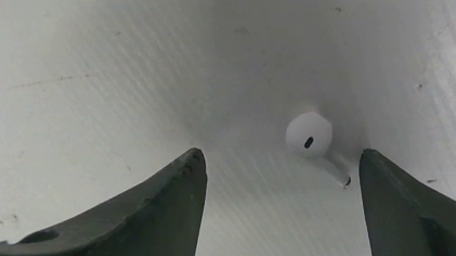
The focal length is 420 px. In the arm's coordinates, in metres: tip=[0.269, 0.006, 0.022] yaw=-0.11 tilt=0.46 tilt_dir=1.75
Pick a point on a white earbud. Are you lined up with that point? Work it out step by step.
White earbud: pixel (311, 131)
Where the gripper would land: (286, 148)
Offset right in the image ≈ 0.009 m
Offset up in the image ≈ 0.008 m
Image right, in the arm's axes = (cos(yaw), sin(yaw)) = (cos(-0.11), sin(-0.11)) = (0.994, -0.110)
Image up, in the arm's axes = (-sin(yaw), cos(yaw)) = (0.110, 0.994)
Move = offset right * image right + offset up * image up = 0.009 * (0.994, -0.110) + 0.008 * (0.110, 0.994) = (0.010, 0.007) m
Goal = tip + move = (0.269, 0.006) + (0.010, 0.007) = (0.279, 0.013) m
Distance to move = sqrt(0.010^2 + 0.007^2) = 0.012 m
Lined up (within 0.02 m)? 0.012 < 0.02, so yes
